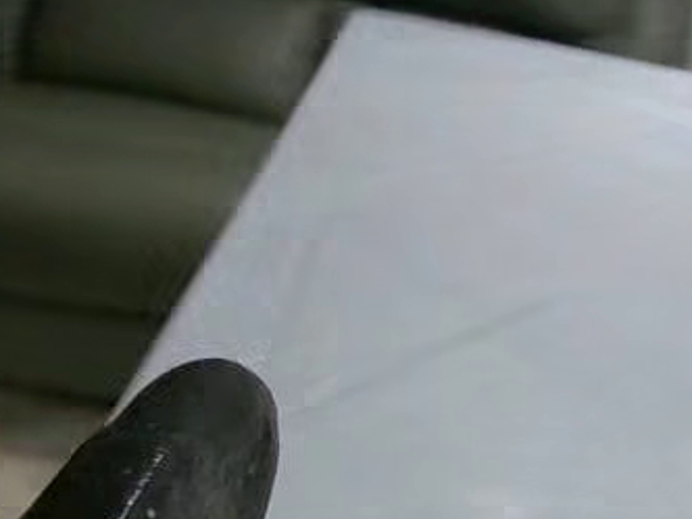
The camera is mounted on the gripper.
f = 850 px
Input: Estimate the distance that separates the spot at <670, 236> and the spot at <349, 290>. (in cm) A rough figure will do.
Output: 18 centimeters.
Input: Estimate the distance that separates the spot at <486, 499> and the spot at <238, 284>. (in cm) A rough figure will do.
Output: 12 centimeters.
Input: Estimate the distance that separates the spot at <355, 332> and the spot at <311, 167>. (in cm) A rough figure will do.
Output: 16 centimeters.
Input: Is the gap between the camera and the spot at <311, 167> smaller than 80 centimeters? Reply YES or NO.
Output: YES.
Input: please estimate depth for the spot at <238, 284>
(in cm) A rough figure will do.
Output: 28 centimeters.
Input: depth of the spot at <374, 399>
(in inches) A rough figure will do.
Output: 9 inches.
